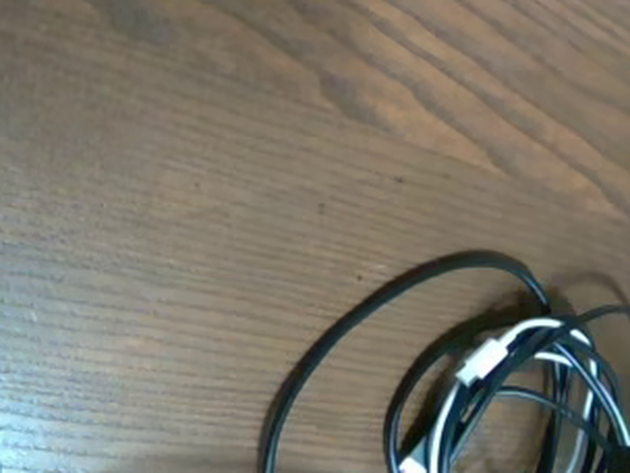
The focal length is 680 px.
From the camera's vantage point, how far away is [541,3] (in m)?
0.301

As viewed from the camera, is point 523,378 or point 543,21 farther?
point 523,378

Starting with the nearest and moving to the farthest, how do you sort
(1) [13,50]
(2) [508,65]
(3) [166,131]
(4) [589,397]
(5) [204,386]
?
1. (1) [13,50]
2. (3) [166,131]
3. (5) [204,386]
4. (2) [508,65]
5. (4) [589,397]

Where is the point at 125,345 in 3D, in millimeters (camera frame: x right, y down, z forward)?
(-63, 36, 224)

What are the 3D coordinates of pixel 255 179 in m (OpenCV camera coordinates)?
(-0.021, -0.020, 0.240)

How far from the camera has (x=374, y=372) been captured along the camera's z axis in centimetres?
28.3

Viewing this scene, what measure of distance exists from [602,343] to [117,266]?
268 mm

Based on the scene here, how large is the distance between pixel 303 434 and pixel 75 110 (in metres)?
0.150

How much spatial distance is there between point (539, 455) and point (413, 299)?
0.130 metres

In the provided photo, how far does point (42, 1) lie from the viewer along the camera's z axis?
0.640 feet

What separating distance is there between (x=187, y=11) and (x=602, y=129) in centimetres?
22.0

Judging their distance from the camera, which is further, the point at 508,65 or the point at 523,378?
the point at 523,378

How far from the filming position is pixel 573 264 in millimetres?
341

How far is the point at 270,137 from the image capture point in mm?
241

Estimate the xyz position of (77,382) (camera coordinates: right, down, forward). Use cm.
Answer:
(-7.7, 4.8, 21.7)

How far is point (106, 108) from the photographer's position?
209 millimetres

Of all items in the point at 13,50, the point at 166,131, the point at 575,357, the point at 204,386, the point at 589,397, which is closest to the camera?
the point at 13,50

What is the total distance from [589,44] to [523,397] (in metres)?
0.174

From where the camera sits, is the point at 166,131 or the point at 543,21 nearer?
the point at 166,131

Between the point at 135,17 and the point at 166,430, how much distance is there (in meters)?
0.139

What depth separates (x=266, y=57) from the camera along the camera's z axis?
235 mm

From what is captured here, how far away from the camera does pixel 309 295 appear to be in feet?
0.852

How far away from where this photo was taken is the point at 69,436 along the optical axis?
0.718ft
